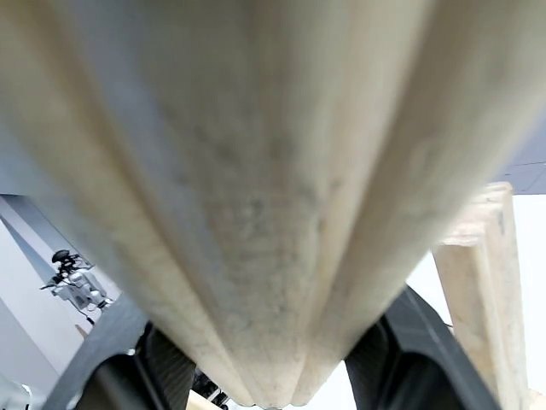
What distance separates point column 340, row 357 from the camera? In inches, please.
Somewhere near 2.8 in.
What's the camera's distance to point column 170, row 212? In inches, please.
Depth: 1.8 in.
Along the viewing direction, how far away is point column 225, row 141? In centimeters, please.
Maybe 3.9 cm.
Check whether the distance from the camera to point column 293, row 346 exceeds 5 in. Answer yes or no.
no
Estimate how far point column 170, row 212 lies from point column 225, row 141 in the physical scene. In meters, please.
My estimate is 0.017 m.
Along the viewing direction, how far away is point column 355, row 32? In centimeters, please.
I'd say 3.4 cm.
